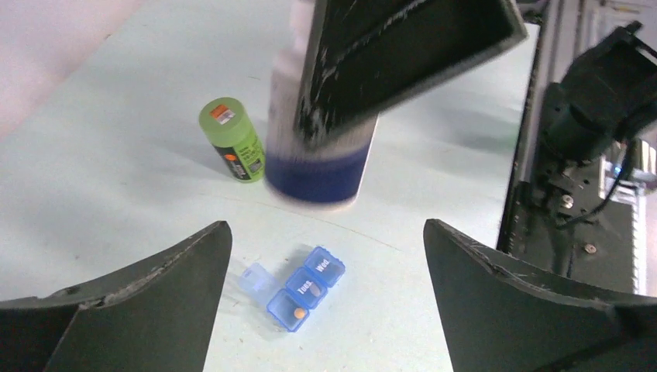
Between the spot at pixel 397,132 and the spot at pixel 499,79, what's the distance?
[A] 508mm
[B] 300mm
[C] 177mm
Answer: C
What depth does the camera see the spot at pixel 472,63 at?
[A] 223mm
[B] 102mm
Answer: B
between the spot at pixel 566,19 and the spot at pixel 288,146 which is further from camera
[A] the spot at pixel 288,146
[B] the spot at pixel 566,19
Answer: B
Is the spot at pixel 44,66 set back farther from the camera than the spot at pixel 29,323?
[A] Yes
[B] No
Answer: A
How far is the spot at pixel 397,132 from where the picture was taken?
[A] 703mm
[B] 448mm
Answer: B
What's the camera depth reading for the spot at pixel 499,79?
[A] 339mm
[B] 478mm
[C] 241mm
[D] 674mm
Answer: B
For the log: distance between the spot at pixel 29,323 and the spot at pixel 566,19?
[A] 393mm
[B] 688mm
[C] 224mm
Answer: B
